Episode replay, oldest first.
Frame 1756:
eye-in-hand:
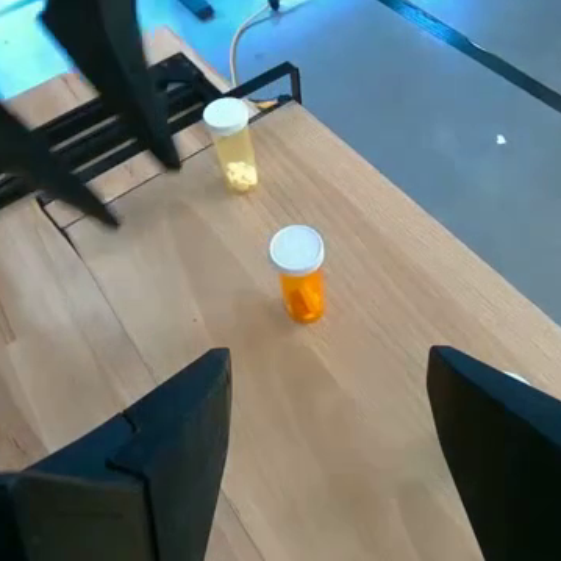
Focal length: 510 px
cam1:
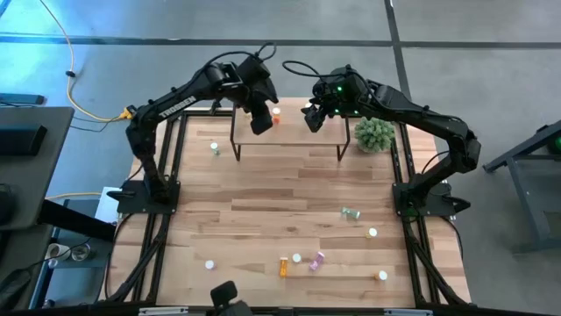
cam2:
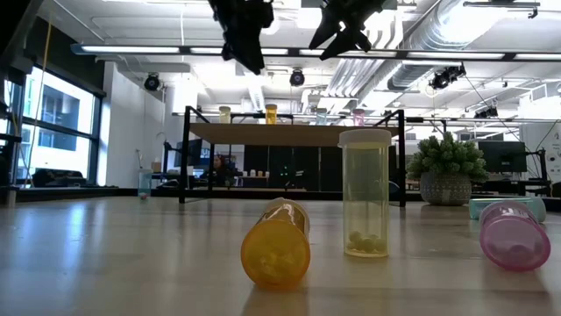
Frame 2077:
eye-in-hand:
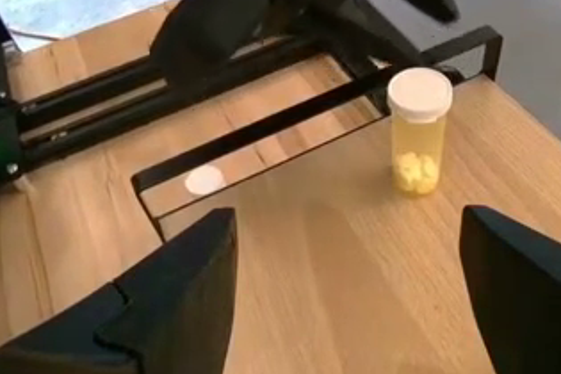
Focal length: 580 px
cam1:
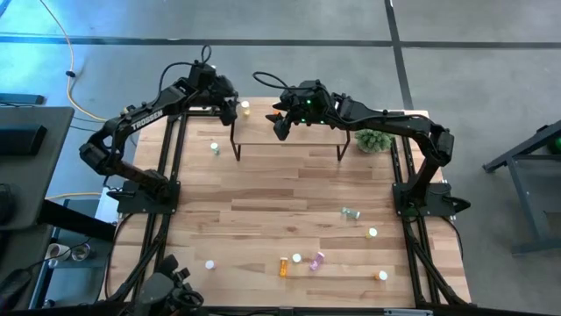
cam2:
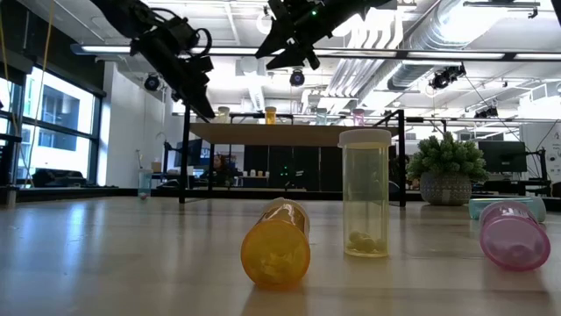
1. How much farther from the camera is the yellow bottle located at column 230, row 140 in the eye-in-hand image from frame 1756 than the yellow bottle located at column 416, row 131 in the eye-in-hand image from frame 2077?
2.7 inches
